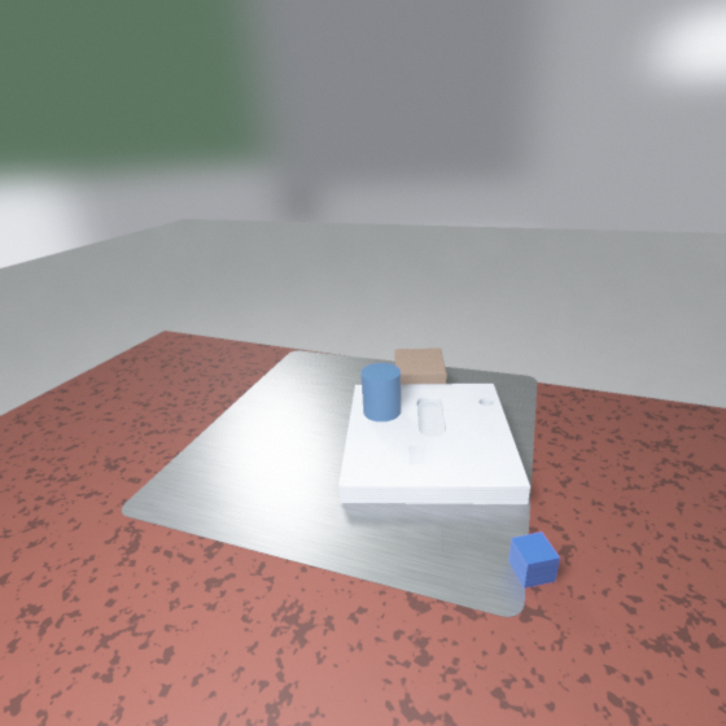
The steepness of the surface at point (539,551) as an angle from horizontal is 0 deg.
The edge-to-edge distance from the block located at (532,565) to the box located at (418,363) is 26 cm.
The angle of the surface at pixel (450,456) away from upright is 90 deg.
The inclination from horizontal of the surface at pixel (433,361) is 0 deg.
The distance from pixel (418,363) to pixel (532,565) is 32 cm.
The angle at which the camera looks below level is 27 deg.
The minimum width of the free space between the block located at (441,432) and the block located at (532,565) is 6 cm.
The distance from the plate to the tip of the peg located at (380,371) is 5 cm.
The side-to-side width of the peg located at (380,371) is 4 cm.
